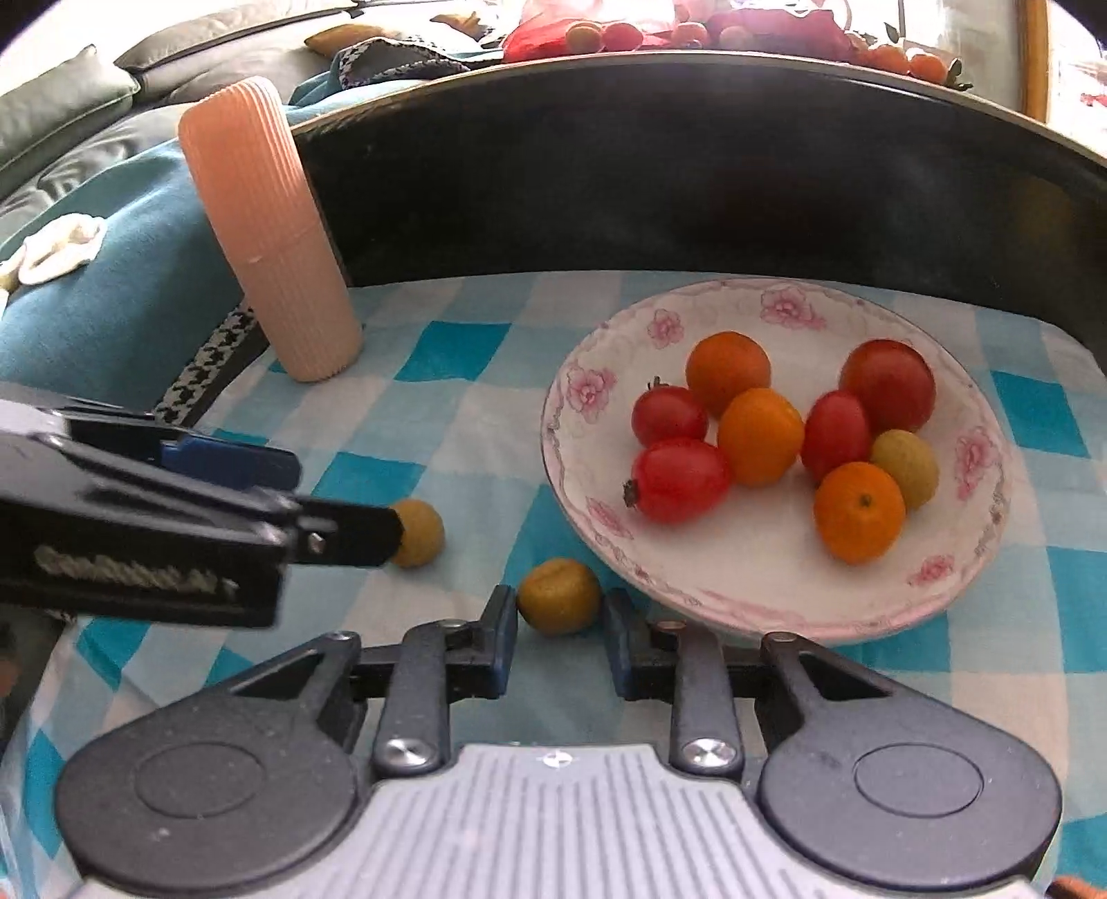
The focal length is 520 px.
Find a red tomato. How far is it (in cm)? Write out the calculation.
Pixel: (678, 478)
Edges: (637, 457), (718, 502)
Span in the image = √((718 − 637)² + (502 − 457)²) = 93 px
Physical span ≈ 3.1 cm
Distance from the camera = focal length × physical span ÷ span in the image = 520 × 3.1 ÷ 93 = 17.3 cm
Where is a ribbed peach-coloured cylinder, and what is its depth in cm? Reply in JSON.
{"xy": [236, 138], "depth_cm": 17.3}
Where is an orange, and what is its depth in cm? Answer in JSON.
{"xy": [858, 501], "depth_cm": 14.3}
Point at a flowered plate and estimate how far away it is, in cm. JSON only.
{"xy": [751, 569], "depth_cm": 16.3}
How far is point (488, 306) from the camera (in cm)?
31.4
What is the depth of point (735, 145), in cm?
21.5
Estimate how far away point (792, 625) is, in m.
0.126
